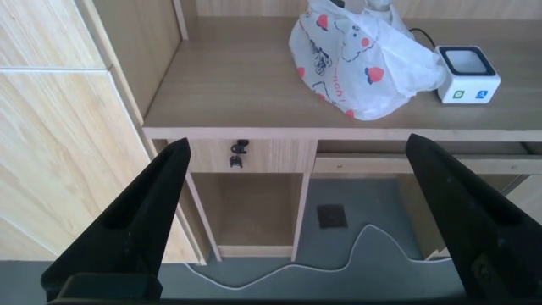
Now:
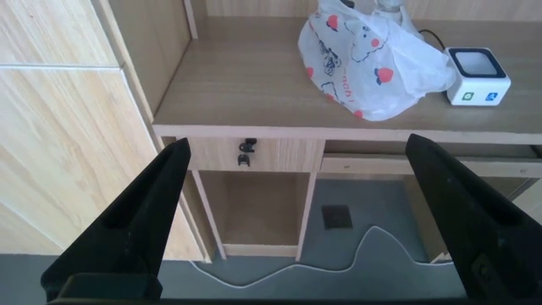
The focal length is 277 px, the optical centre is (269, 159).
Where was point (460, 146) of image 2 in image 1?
[451, 145]
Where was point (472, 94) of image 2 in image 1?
[462, 92]
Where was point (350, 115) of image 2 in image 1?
[341, 115]
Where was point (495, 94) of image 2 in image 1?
[485, 92]
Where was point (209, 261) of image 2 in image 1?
[204, 263]
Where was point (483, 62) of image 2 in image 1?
[473, 60]
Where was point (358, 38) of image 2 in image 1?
[348, 37]
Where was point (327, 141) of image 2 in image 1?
[319, 141]
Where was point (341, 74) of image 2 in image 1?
[332, 73]
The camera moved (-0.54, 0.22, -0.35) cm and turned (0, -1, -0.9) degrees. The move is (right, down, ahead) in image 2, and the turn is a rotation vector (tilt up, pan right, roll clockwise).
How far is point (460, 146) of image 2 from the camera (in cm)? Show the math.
In image 1: (451, 145)
Lens distortion: small
Without the rotation = (451, 145) rotated by (0, 1, 0.9) degrees = (458, 148)
Parallax in x = 458 - 460 = -2 px, too small to triangulate
Depth by eye ≈ 54.1 cm
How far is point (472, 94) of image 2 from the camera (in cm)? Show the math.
In image 1: (462, 92)
Lens distortion: small
Without the rotation = (462, 92) rotated by (0, 1, 0.9) degrees = (470, 94)
Parallax in x = 470 - 472 = -2 px, too small to triangulate
Depth by eye ≈ 48.3 cm
